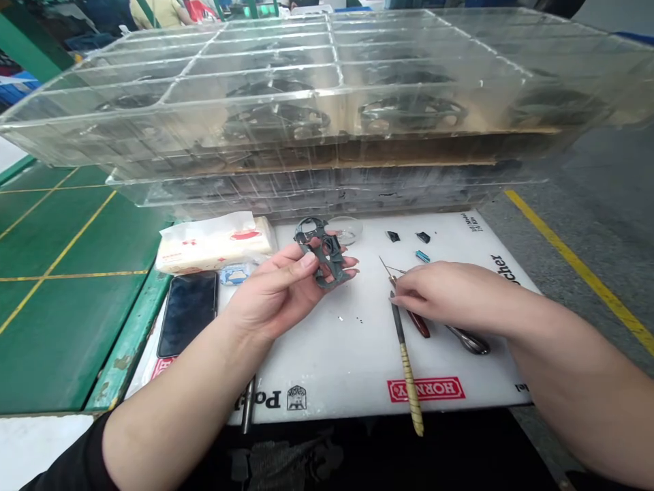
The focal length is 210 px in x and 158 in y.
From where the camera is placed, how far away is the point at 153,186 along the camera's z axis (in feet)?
1.009

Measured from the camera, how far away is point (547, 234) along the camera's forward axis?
1311 mm

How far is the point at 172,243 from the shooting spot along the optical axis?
34.5cm

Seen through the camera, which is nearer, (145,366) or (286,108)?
(286,108)

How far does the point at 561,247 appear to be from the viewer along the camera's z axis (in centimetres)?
126.0

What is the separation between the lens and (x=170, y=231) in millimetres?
328

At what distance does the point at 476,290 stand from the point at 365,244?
0.709 feet

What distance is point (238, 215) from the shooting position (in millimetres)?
347

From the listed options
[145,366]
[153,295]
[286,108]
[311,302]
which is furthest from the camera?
[153,295]

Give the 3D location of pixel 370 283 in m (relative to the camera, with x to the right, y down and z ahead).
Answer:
(0.071, 0.082, 0.345)

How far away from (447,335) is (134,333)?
469 millimetres

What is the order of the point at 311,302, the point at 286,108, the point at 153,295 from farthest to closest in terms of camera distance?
the point at 153,295 > the point at 311,302 > the point at 286,108

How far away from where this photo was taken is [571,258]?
1.220m

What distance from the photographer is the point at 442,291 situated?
21.7cm

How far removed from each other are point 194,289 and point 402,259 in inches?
13.96

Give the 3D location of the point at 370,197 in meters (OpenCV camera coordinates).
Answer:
(0.069, -0.101, 0.340)

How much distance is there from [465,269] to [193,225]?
0.378 m

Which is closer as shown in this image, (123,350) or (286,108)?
(286,108)

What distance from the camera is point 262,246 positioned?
1.096 ft

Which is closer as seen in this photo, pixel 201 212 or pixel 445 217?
pixel 201 212

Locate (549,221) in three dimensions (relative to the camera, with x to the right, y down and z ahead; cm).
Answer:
(143.0, -20.3, 136.2)

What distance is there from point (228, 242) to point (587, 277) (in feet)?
5.942

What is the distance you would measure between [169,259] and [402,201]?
0.409 meters
